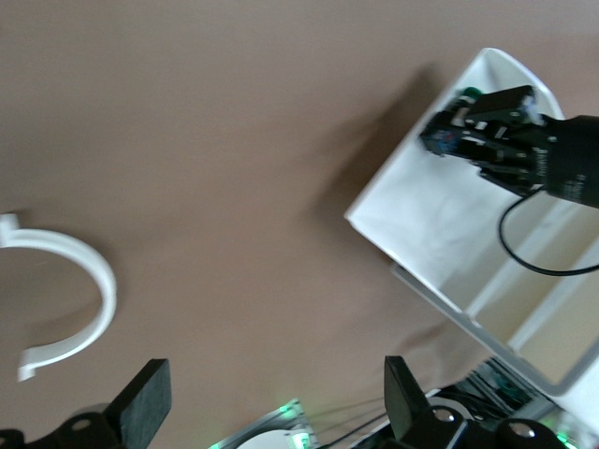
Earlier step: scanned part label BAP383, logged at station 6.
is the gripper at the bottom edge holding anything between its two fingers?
No, there's nothing between the fingers.
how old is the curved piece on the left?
Can't tell its age from a photo.
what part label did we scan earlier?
The scanned part label was BAP383.
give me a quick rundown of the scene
A white curved piece lies on a plain brownish surface at the left, and a large white container sits at the right with a black device and a looped cable over it. Two dark gripper fingers come in from the bottom edge, with some green-lit hardware and cables near them.
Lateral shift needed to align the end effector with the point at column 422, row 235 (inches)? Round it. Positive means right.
7
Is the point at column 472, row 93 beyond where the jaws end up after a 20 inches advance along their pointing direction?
no
